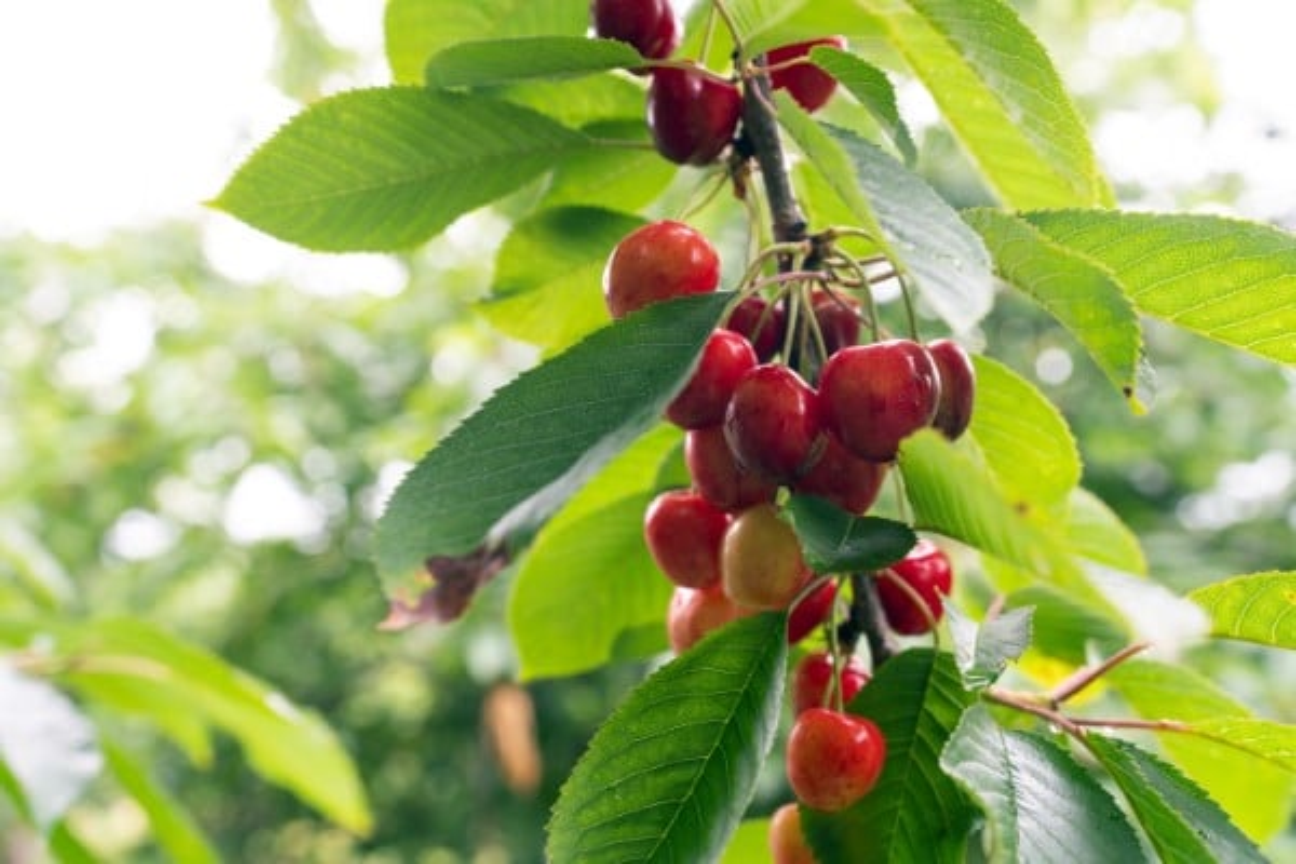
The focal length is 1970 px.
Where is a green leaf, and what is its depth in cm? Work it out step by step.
Pixel: (392, 165)
Endpoints: (214, 204), (582, 135)
Apparent size = sqrt((582 - 214)^2 + (204 - 135)^2) = 374 px
Real size: about 8.6 cm
Distance = focal length * real size / apparent size = 1970 * 8.6 / 374 = 45.3 cm
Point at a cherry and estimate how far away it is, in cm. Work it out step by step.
Pixel: (878, 396)
Endpoints: (830, 430), (929, 355)
Apparent size = sqrt((929 - 830)^2 + (430 - 355)^2) = 124 px
Real size: about 2.3 cm
Distance = focal length * real size / apparent size = 1970 * 2.3 / 124 = 36.5 cm
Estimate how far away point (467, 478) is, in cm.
35.5
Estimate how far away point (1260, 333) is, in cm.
39.4
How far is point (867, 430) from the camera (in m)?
0.370
